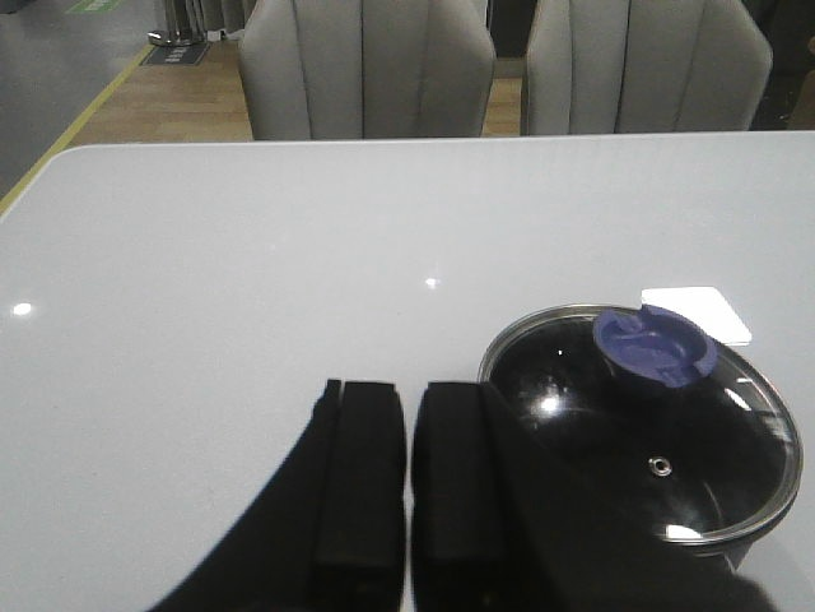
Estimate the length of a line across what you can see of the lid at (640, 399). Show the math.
True size: about 17.2 cm
Endpoints: (538, 312), (780, 517)
Apparent size = sqrt((780 - 538)^2 + (517 - 312)^2) = 317 px
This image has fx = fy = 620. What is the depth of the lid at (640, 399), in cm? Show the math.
Depth = focal length * true size / apparent size = 620 * 17.2 / 317 = 33.6 cm
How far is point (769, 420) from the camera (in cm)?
34.5
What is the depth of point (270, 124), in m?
1.202
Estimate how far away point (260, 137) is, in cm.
122.0
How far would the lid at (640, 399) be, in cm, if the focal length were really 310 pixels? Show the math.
Depth = focal length * true size / apparent size = 310 * 17.2 / 317 = 16.8 cm
